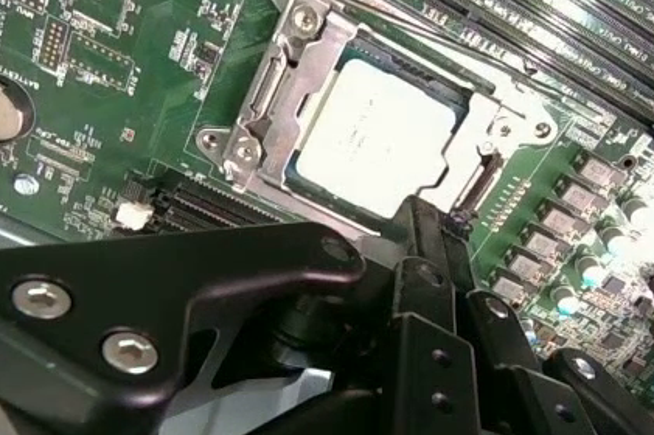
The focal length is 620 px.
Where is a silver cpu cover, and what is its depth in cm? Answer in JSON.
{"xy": [291, 48], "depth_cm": 18.5}
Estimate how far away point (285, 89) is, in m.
0.189
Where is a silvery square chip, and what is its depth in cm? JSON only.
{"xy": [375, 135], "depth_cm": 19.3}
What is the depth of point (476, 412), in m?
0.084
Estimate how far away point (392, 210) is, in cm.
20.7
